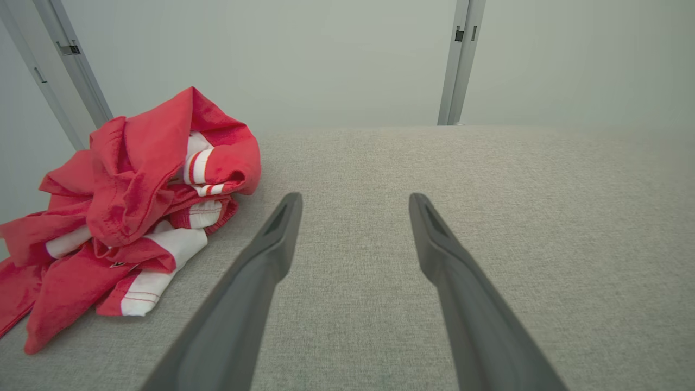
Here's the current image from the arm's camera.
[request] What's the depth to the surface at (397, 109)?
[reply] 76.9 cm
[request] Check: the surface at (553, 155) nearer than 14 cm to camera?
[reply] nope
[request] Does the camera see the surface at (152, 307) at a greater distance than the surface at (422, 185)?
[reply] nope
[request] Depth reading at the surface at (435, 99)?
[reply] 75.2 cm
[request] What's the camera's distance to the surface at (220, 157)?
[reply] 21.7 cm
[request] How much distance separates the camera from the surface at (90, 63)?
[reply] 67.0 cm
